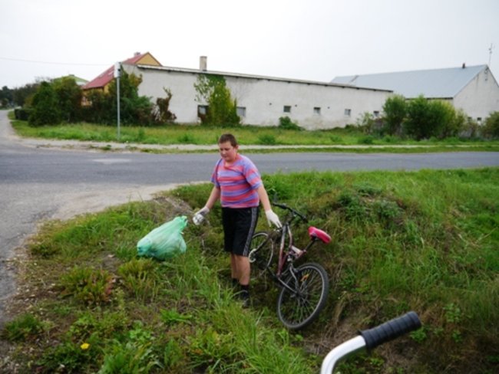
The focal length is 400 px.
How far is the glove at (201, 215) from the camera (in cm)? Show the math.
Opposite edges: (208, 207), (193, 223)
True size ~ 18.4 cm
Size in pixels = sqrt((208 - 193)**2 + (223 - 207)**2) = 22 px
Depth = focal length * true size / size in pixels = 400 * 18.4 / 22 = 334.5 cm
